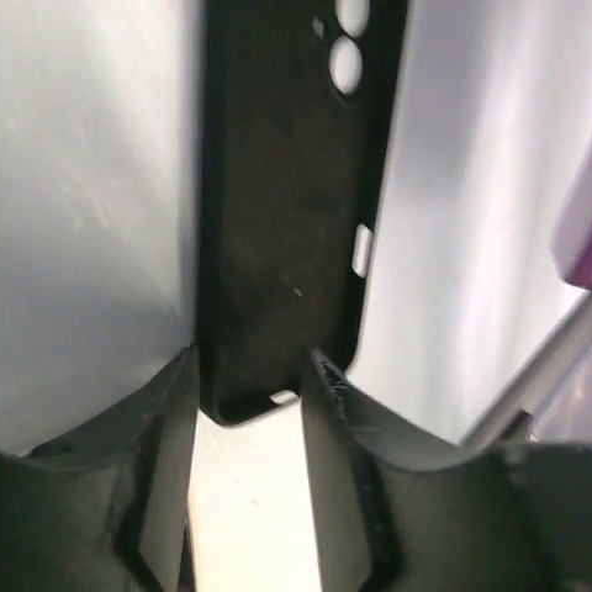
Please estimate how far the black phone case @ 294,148 lies ahead of the gripper tips along its pointing axis. I need it in metres. No need to be exact.
0.05
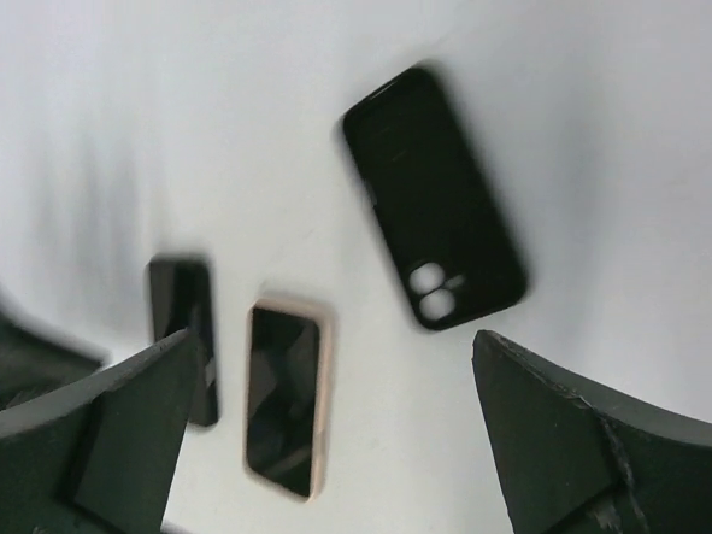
Please estimate how far the black phone @ 180,277 lies ahead of the gripper tips along its pointing axis. I need it in metres. No need to be exact.
0.18
